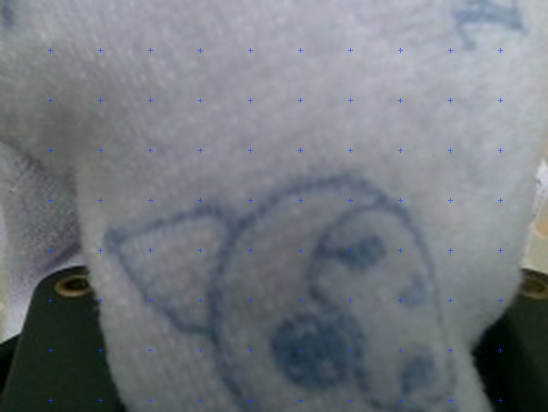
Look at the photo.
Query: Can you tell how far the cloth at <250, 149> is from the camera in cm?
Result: It's 5.3 cm away.
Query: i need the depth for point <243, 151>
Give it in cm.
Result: It's roughly 5.3 cm from the lens.
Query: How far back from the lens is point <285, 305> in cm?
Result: The depth is 5.4 cm.
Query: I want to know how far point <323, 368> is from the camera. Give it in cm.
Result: The camera is 5.5 cm from point <323, 368>.
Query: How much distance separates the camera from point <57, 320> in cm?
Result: 7.2 cm, roughly.
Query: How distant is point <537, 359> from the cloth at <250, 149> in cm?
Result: Estimated: 4.5 cm.
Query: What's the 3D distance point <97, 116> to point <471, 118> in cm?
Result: Looks like 4.2 cm.
